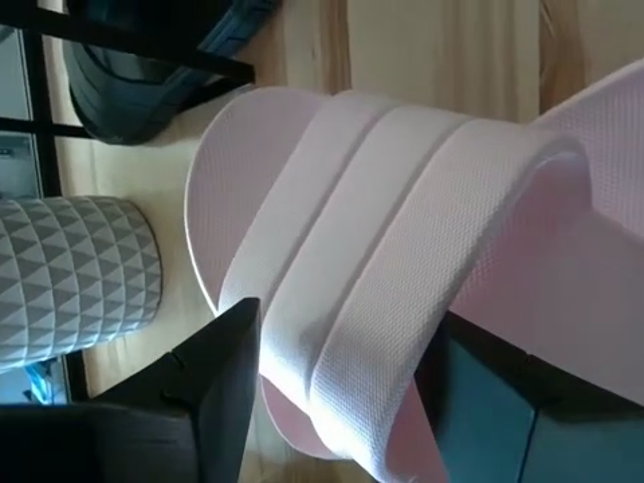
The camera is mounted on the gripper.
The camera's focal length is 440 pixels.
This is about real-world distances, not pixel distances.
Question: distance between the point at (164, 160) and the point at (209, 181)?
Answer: About 8.3 inches.

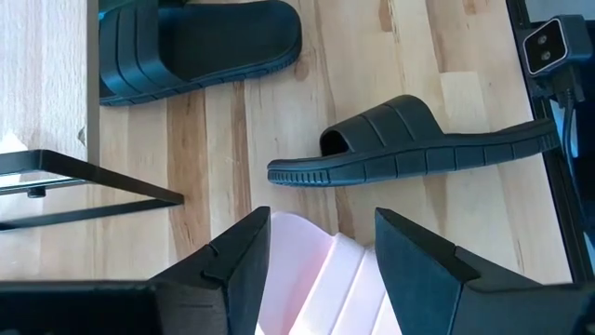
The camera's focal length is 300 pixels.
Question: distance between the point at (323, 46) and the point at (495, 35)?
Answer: About 7.8 inches.

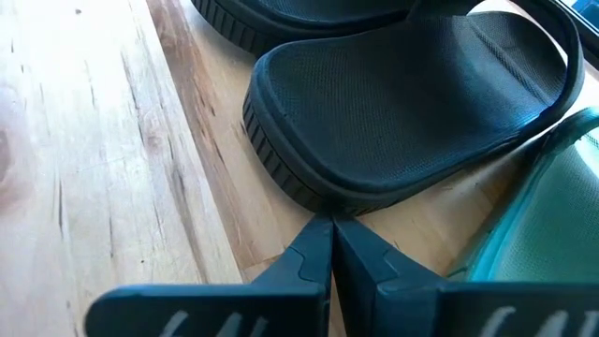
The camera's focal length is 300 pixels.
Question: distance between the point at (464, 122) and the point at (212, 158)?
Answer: About 4.6 inches.

